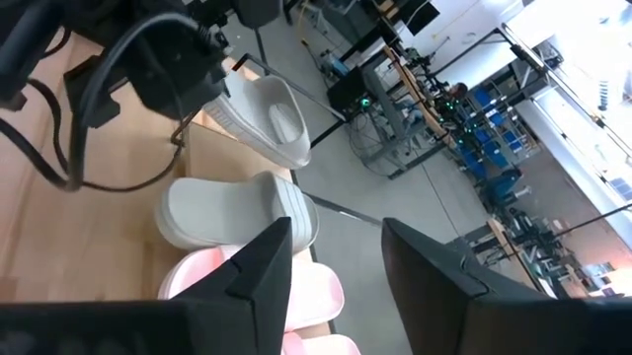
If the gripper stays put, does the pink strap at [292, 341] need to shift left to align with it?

Nope.

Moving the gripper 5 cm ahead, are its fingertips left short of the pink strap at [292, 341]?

Yep.

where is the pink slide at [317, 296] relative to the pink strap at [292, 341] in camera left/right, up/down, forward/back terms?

Right: 2.4 cm; up: 0.7 cm; forward: 9.7 cm.

